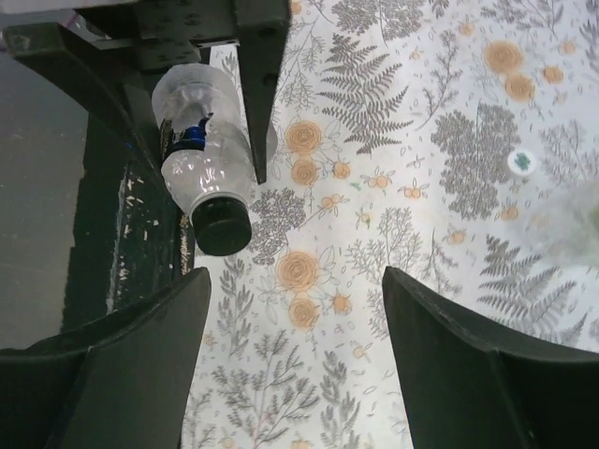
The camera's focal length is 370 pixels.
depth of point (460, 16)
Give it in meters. ~0.420 m
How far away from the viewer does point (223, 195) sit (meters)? ~0.196 m
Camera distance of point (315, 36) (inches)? ~17.0 in
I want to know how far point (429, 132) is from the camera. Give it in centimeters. ~39.2 cm
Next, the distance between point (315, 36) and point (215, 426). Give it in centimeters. ~43.6 cm
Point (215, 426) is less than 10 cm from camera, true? no
